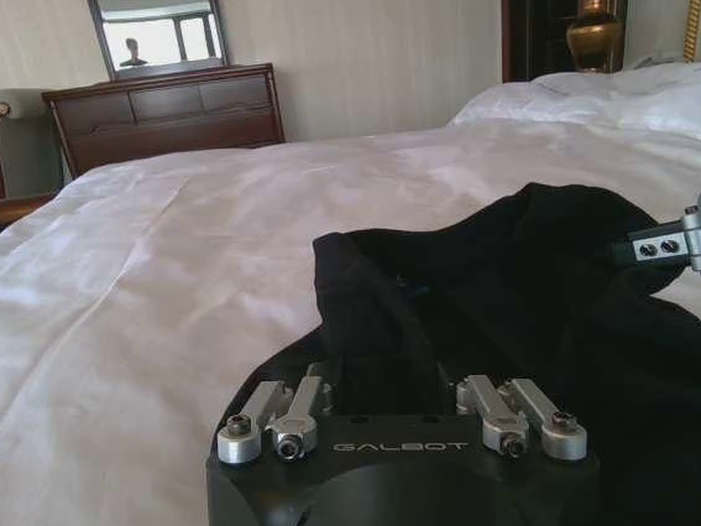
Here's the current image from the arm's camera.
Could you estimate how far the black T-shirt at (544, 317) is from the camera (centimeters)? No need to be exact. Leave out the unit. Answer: 23
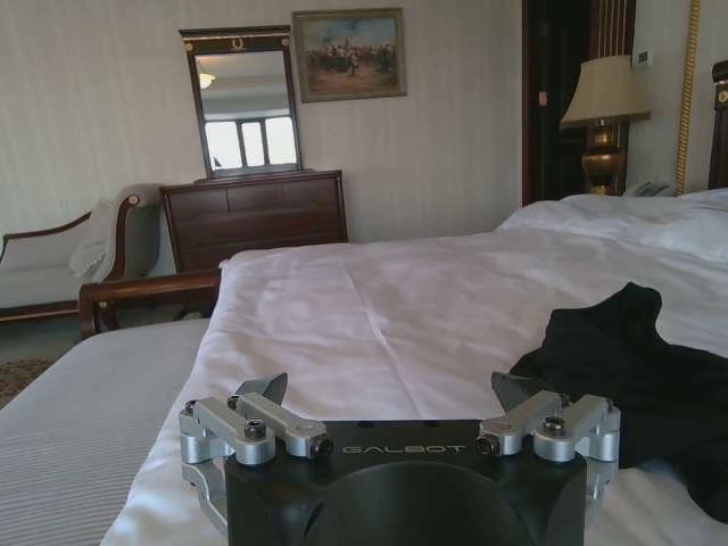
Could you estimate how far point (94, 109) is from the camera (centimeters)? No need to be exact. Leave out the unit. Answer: 303
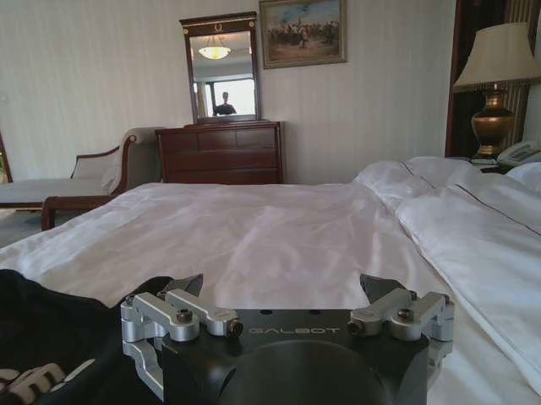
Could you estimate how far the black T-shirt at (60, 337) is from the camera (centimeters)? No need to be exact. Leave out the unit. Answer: 47
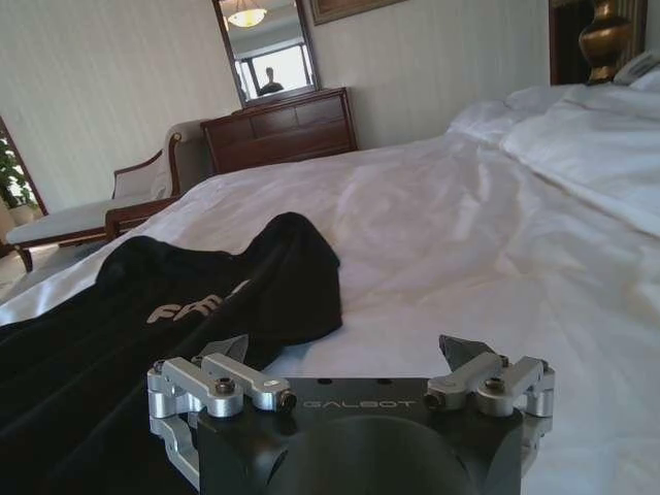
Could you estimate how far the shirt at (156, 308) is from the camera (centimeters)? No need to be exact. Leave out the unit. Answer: 54
